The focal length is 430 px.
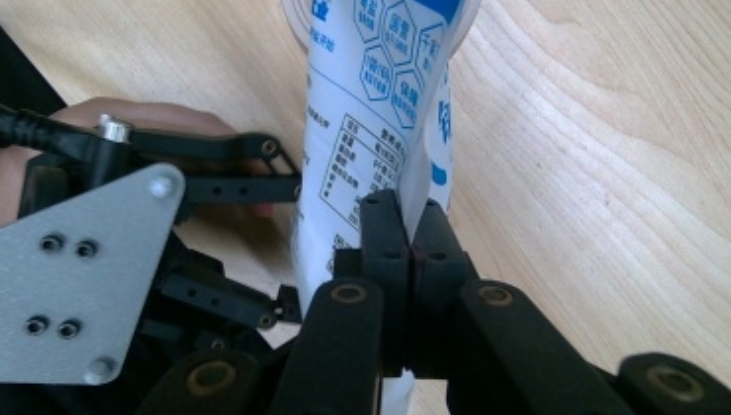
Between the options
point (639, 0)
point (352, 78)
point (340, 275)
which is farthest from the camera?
point (639, 0)

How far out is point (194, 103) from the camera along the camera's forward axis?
0.854ft

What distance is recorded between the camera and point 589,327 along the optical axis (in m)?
0.263

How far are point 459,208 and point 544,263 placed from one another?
0.062 m

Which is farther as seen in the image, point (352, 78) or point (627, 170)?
point (627, 170)

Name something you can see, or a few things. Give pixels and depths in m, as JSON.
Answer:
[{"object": "pouch", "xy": [378, 123], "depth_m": 0.111}]

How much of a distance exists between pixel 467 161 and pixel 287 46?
128 mm

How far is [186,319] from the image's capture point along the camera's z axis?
0.577ft

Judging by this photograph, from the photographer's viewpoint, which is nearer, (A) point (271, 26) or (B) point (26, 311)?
(B) point (26, 311)

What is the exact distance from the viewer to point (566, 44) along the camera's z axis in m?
0.256

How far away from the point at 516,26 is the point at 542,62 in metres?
0.026

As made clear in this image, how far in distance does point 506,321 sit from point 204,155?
13.2 centimetres

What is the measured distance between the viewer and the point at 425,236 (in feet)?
0.295

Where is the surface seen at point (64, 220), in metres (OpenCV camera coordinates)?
(-0.081, 0.003, 0.114)

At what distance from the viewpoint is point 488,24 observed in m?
0.256

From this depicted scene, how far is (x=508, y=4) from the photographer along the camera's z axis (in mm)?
255

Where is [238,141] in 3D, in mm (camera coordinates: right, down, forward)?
(-49, -26, 166)

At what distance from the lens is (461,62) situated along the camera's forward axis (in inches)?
10.12
